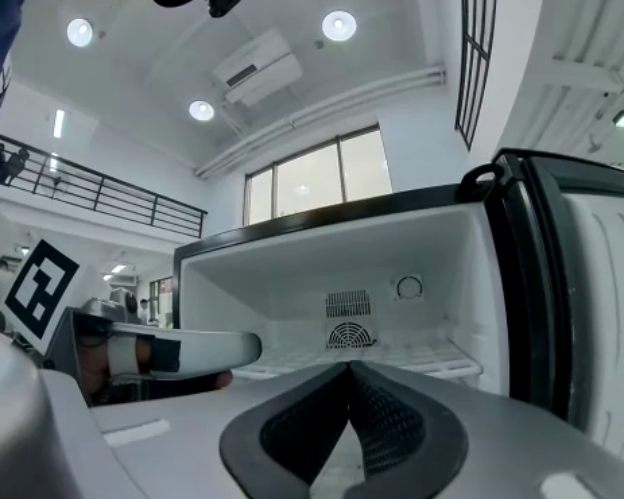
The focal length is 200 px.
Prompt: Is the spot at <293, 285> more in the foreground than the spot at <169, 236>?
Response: yes

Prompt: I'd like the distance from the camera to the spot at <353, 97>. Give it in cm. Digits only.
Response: 339.8

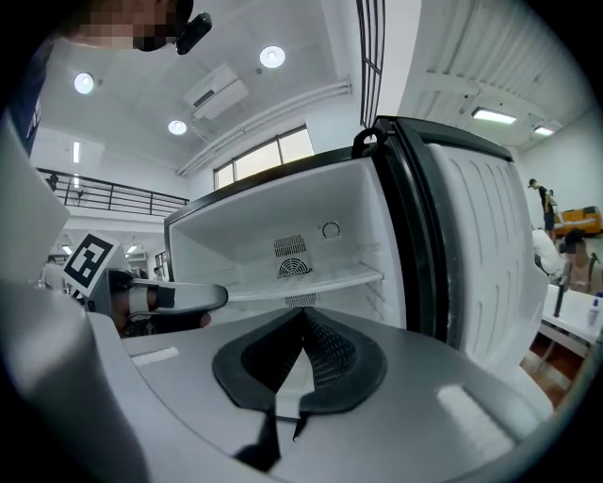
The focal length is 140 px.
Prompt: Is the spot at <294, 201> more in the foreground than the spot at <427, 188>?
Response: no

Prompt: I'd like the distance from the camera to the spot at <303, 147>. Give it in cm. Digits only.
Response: 339.3

